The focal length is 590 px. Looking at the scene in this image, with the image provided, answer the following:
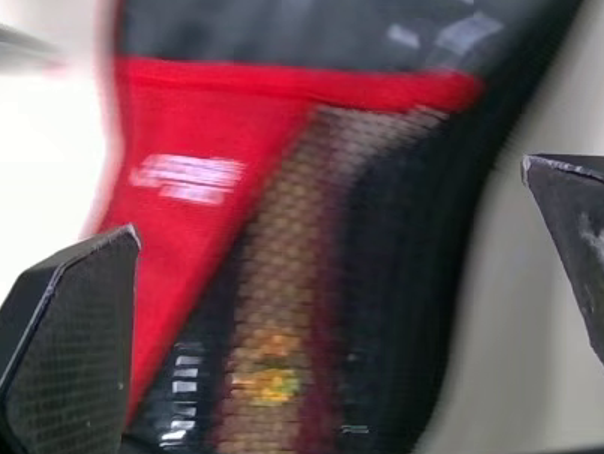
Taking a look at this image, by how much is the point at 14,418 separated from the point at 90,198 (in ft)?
0.480

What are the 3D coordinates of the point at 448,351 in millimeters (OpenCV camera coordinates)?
(36, 30, 150)

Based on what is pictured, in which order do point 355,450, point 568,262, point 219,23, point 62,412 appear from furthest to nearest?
point 219,23
point 355,450
point 568,262
point 62,412

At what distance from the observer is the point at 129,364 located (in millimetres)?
93

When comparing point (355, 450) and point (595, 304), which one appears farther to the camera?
point (355, 450)

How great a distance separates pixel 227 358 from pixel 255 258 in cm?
2.8

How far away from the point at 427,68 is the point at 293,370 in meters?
0.092

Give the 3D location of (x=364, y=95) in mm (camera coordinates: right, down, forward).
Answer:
(18, -38, 170)

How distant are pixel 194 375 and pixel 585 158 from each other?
11.2 centimetres

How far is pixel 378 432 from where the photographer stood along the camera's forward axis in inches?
5.78

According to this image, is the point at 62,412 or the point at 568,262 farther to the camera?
the point at 568,262

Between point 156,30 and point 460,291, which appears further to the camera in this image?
point 156,30

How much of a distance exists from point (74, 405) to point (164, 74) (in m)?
0.142

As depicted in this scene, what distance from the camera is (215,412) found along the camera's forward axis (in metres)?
0.155

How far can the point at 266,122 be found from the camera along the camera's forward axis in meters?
0.175

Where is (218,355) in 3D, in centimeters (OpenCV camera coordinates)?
(-2.2, 3.4, 15.9)

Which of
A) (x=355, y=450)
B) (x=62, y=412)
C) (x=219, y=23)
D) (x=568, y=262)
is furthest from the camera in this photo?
(x=219, y=23)

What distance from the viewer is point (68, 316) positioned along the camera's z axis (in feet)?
0.243

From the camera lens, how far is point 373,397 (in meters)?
0.148

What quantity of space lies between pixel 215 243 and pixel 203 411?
4.5cm

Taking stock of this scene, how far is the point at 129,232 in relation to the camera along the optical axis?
0.100 meters

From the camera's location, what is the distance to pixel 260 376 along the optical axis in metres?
0.156

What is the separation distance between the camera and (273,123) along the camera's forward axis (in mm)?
174
